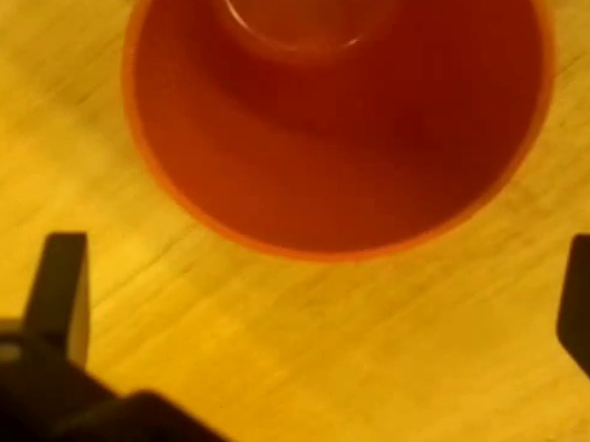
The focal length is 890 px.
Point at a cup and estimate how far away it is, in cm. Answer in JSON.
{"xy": [341, 41], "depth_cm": 24.0}
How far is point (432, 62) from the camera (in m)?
0.211
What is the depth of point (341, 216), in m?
0.190
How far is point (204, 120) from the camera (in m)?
0.202
